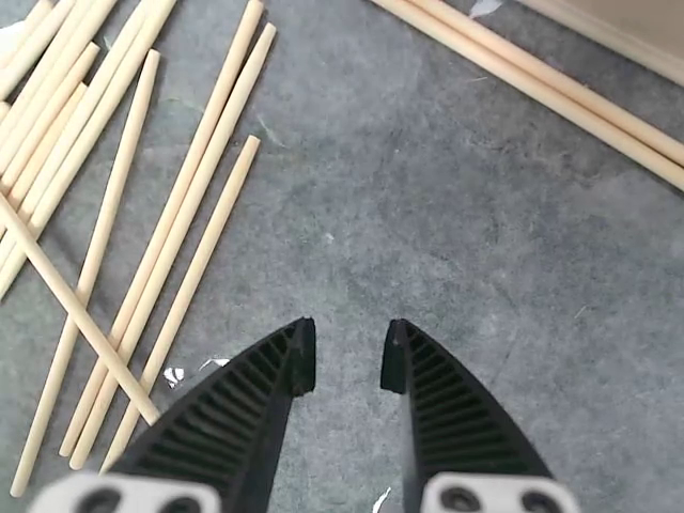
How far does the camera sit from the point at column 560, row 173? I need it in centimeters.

16.8 cm

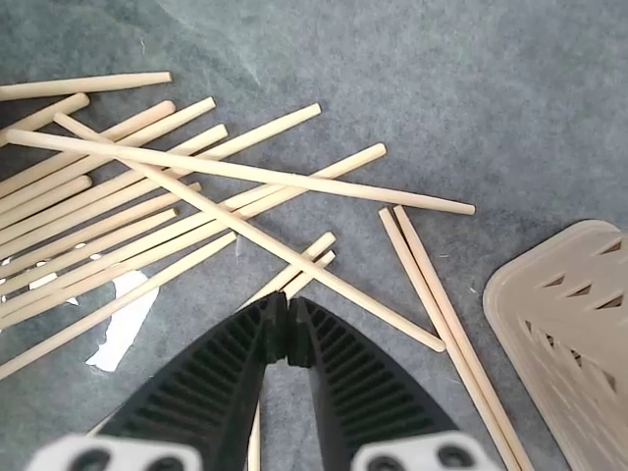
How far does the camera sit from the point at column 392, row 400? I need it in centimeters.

9.0 cm

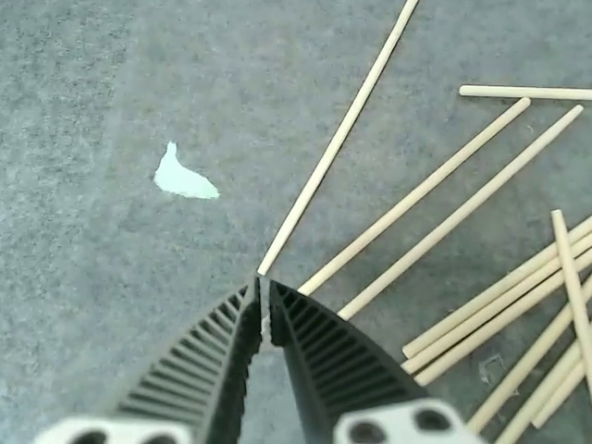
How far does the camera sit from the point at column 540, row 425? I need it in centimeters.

18.6 cm

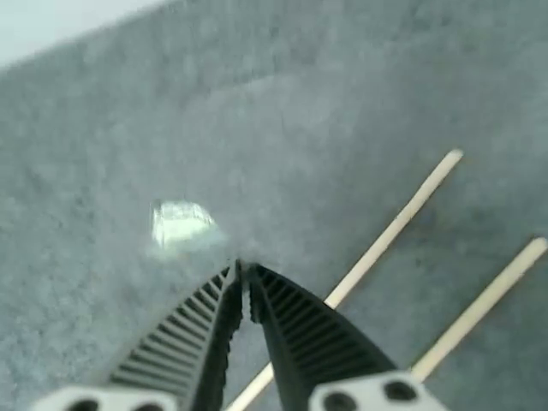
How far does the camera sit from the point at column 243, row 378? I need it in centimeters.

18.1 cm

